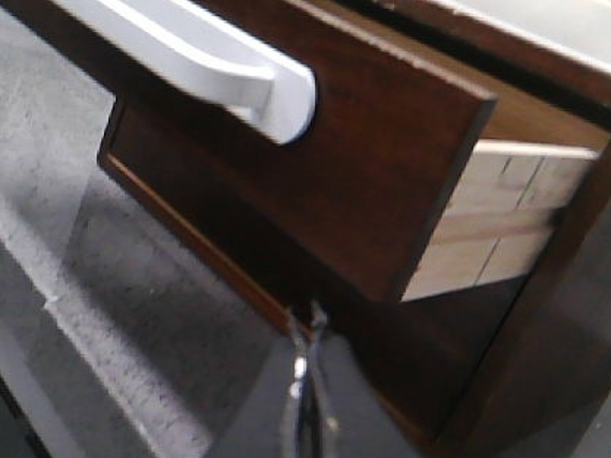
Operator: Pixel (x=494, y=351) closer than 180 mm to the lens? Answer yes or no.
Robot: No
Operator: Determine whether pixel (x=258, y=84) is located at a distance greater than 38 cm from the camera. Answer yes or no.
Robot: No
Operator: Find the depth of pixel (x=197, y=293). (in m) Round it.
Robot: 0.43 m
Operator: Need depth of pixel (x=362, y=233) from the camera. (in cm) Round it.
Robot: 24 cm
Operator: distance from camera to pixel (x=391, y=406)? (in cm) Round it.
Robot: 36 cm
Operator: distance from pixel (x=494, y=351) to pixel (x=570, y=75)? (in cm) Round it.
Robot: 13 cm
